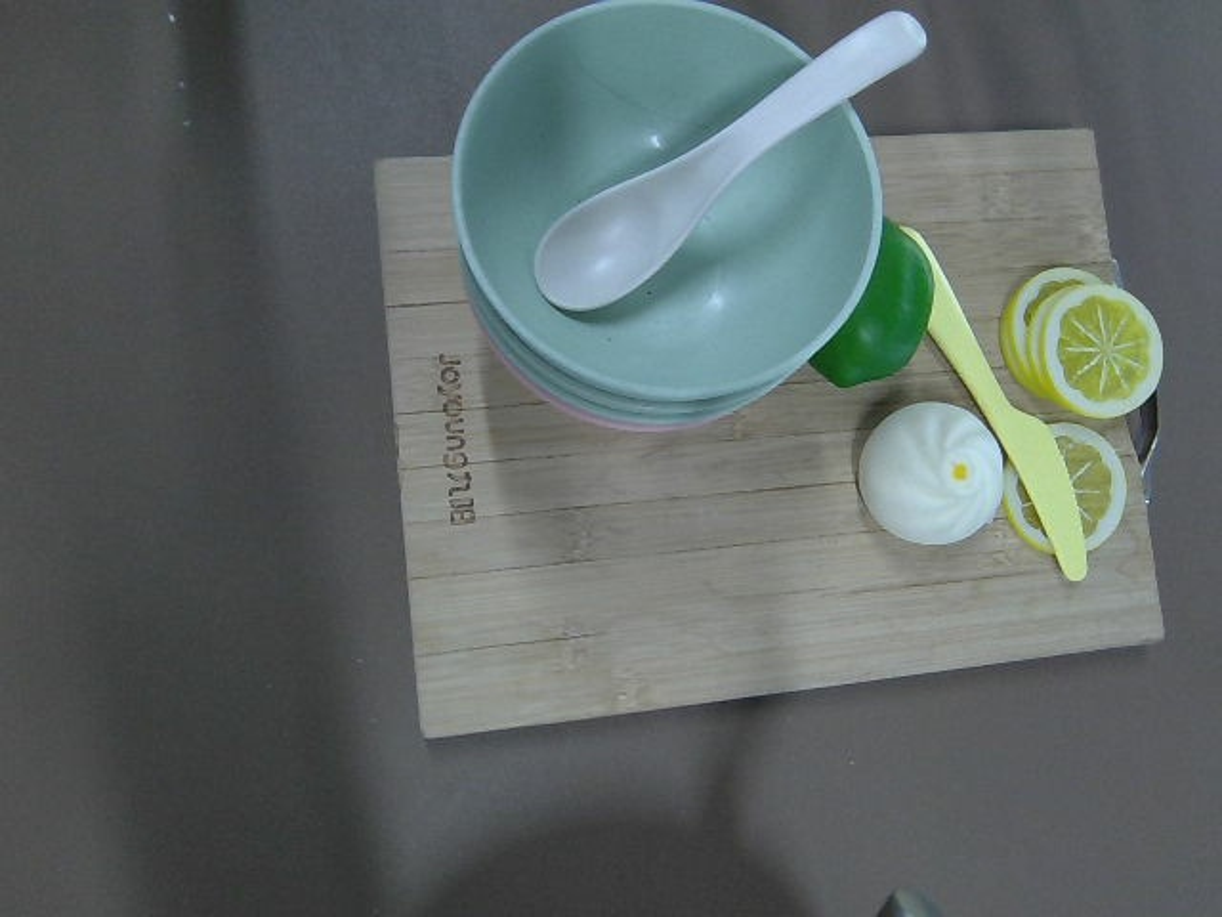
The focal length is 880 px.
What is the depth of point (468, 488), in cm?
36.1
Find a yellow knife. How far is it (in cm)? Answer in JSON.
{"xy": [1024, 434], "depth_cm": 38.6}
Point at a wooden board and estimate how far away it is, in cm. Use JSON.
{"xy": [634, 572], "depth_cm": 36.7}
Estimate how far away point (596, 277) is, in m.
0.31
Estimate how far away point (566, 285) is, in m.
0.31
